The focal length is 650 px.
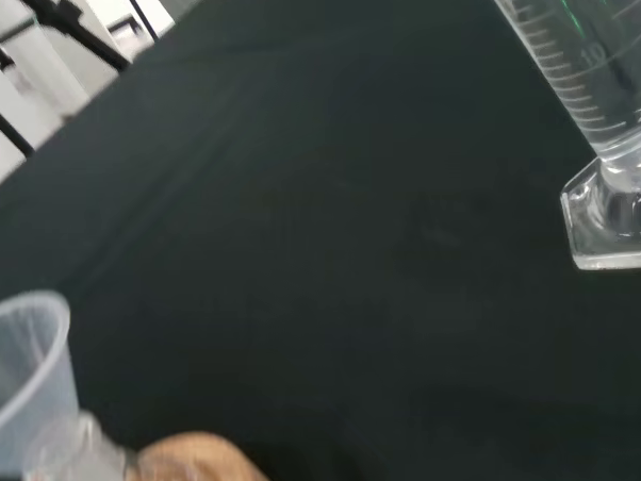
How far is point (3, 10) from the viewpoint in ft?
8.944

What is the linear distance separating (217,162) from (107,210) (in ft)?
0.310

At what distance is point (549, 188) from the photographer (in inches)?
13.17

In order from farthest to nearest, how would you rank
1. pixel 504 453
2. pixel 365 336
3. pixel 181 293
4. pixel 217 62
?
pixel 217 62, pixel 181 293, pixel 365 336, pixel 504 453

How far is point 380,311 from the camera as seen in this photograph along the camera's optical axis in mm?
318

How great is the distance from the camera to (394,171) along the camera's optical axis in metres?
0.397

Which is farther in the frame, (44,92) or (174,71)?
(44,92)

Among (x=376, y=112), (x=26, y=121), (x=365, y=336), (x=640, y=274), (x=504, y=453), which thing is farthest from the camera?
(x=26, y=121)

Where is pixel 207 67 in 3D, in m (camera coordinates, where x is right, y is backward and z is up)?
(-0.112, -0.646, 0.171)

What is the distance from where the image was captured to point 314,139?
463 millimetres

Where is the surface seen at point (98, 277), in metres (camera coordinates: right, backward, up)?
(-0.149, -0.440, -0.025)

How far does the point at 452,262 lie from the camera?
1.059 ft

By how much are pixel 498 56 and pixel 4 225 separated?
0.418m

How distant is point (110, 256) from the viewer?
45.4 cm

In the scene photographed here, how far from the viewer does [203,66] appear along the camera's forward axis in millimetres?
653

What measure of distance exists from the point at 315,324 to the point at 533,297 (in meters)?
0.106

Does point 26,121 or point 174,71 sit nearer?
point 174,71

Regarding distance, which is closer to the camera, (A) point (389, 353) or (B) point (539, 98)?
(A) point (389, 353)

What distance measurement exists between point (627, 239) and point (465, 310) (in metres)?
0.075

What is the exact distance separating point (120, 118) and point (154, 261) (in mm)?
259

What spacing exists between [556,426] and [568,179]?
0.464 ft

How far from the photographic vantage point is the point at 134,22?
9.557ft

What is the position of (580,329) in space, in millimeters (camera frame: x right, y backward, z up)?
(107, -268, -37)
